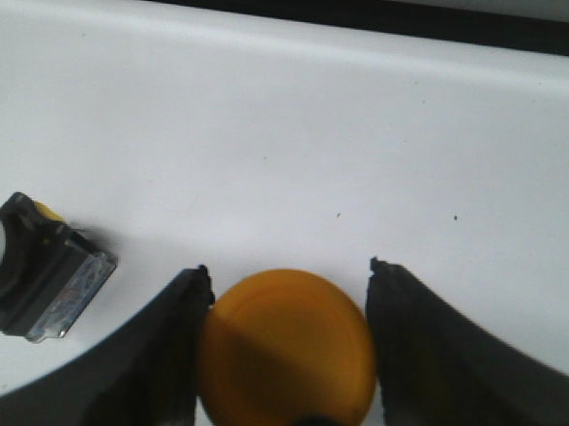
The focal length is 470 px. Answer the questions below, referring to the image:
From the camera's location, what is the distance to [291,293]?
4.14 inches

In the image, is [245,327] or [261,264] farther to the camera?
[261,264]

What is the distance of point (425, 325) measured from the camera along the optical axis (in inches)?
3.49

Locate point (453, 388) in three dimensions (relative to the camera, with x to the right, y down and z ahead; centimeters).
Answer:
(2.7, 2.8, 7.7)

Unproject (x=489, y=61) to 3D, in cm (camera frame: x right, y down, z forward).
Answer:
(8.8, -6.5, 20.1)

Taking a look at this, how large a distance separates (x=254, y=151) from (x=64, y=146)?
0.081 metres

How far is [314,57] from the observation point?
0.207 metres

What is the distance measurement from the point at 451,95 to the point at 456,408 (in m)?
0.152

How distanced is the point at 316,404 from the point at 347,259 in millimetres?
87

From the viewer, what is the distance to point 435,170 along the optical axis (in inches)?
7.43

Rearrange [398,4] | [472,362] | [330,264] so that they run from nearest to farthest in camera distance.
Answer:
[472,362], [330,264], [398,4]

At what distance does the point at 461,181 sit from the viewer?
187 mm

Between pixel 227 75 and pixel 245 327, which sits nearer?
pixel 245 327

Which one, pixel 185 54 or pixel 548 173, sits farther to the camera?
pixel 185 54

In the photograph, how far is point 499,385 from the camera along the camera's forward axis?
68mm

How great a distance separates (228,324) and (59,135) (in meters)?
0.143

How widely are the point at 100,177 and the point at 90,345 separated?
0.066 m

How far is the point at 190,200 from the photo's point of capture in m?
0.192

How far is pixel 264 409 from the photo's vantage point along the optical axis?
0.099 metres

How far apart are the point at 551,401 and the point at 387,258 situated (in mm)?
115

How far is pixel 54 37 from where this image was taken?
8.62 inches

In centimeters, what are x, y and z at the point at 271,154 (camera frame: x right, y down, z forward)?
(-0.5, -2.4, 19.5)

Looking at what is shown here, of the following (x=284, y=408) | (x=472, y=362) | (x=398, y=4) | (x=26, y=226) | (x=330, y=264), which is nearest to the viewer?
(x=472, y=362)
